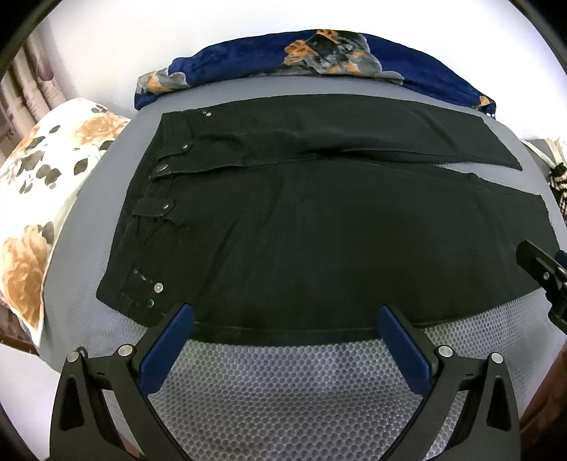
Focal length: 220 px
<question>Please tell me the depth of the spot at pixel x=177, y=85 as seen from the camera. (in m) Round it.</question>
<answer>0.41 meters.</answer>
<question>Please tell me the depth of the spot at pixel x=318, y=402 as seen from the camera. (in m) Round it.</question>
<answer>0.14 meters.</answer>
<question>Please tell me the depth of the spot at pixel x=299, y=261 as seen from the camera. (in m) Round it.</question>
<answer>0.19 meters.</answer>
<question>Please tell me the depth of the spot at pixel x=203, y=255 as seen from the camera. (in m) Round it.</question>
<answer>0.20 meters.</answer>
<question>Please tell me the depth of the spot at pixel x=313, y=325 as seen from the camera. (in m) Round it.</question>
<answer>0.17 meters.</answer>
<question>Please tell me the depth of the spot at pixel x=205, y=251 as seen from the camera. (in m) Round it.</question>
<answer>0.20 meters.</answer>
